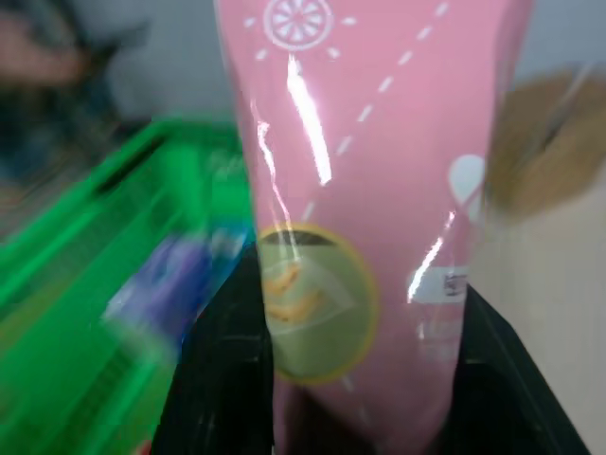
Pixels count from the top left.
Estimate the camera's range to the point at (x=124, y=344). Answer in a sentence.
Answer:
In camera coordinates, the point at (x=124, y=344) has a depth of 0.412 metres.
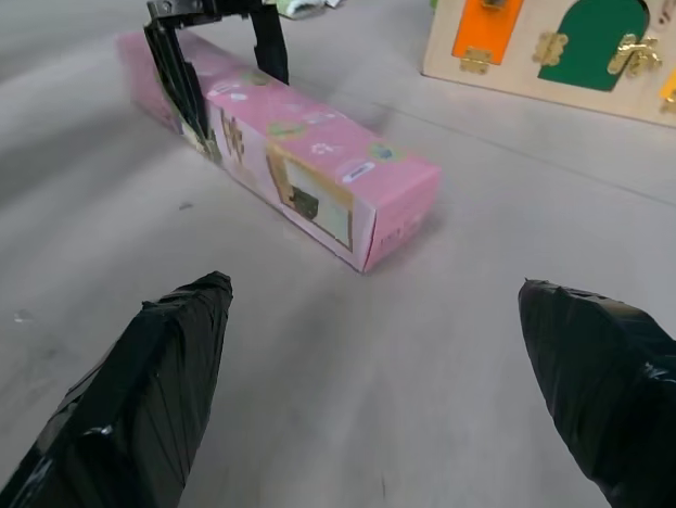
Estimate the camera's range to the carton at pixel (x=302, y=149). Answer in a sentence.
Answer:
In camera coordinates, the carton at pixel (x=302, y=149) has a depth of 0.228 metres.
